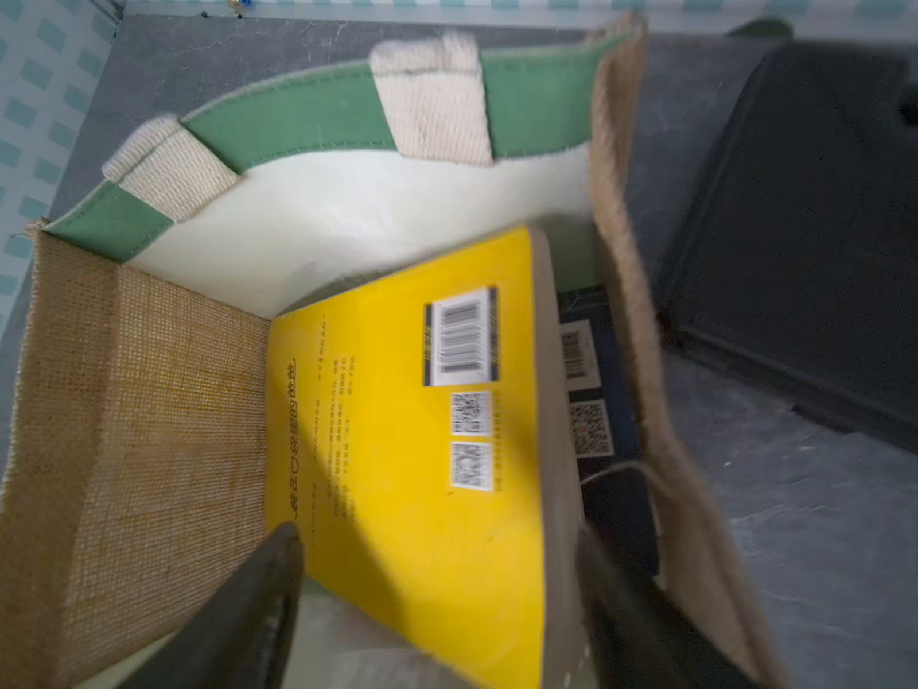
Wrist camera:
1. What is the separation between the fingertips and the black case at (828, 238)?
Options: 91.8 centimeters | 26.8 centimeters | 14.5 centimeters | 49.6 centimeters
26.8 centimeters
